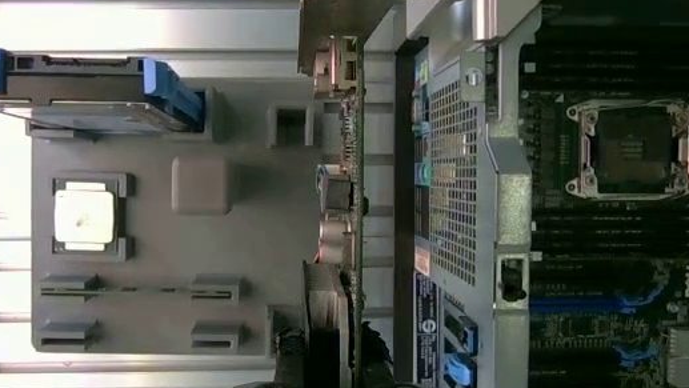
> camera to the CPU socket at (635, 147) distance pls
Estimated at 39.1 cm.
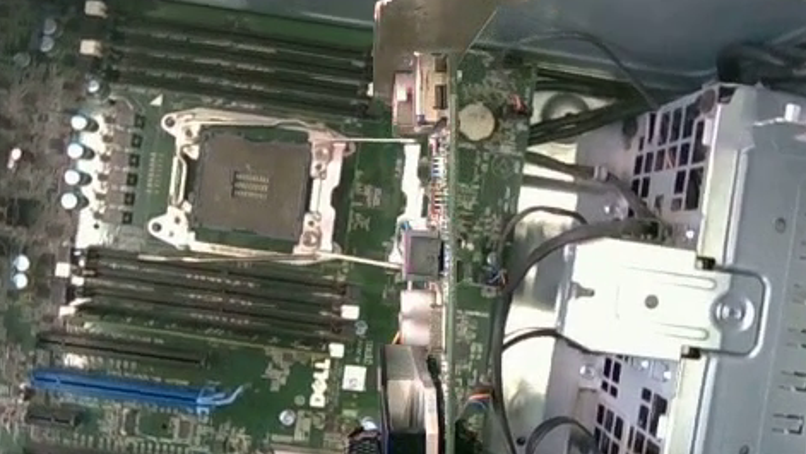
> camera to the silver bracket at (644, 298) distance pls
Estimated at 28.8 cm.
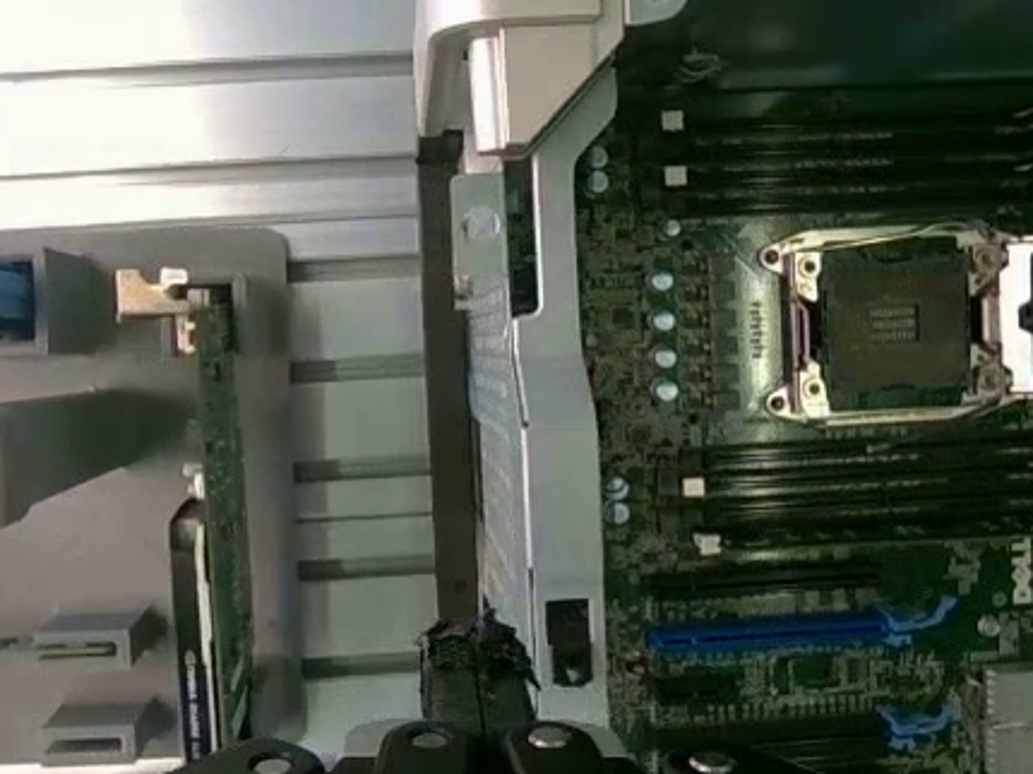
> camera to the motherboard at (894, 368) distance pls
Estimated at 36.2 cm.
